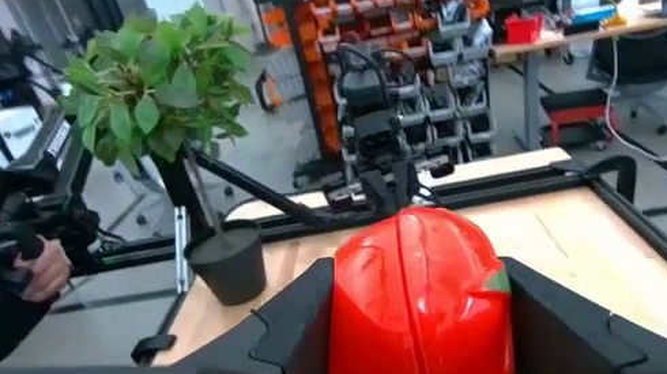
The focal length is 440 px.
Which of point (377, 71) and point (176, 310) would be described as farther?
point (176, 310)

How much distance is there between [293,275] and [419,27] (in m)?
1.693

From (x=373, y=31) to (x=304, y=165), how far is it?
3.429 feet

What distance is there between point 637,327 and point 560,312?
0.011 meters

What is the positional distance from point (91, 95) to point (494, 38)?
2111 millimetres

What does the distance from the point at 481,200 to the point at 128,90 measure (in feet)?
1.887

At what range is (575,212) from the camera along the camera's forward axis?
27.01 inches

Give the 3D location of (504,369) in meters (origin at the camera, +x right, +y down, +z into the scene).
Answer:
(0.034, 0.036, 0.082)

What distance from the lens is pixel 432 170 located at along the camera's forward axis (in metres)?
0.607

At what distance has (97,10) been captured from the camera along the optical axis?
0.665m

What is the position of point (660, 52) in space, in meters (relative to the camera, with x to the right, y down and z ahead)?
(1.896, -0.783, 2.379)

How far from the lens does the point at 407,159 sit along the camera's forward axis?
57.6cm

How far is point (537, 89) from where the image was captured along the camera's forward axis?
249.0 cm

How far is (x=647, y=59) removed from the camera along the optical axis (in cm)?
238.5

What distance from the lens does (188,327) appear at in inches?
26.01

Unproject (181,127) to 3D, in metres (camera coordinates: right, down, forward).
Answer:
(-0.165, -0.066, 0.501)

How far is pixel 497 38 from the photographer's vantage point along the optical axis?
85.49 inches

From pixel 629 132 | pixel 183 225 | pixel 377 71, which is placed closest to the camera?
pixel 377 71

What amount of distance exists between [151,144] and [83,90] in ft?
0.270

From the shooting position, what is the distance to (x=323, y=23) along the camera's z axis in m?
2.267

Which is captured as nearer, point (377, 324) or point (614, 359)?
point (614, 359)

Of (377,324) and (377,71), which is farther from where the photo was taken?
(377,71)

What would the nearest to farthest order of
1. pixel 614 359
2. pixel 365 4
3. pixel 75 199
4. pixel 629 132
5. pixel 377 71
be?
pixel 614 359
pixel 377 71
pixel 75 199
pixel 365 4
pixel 629 132
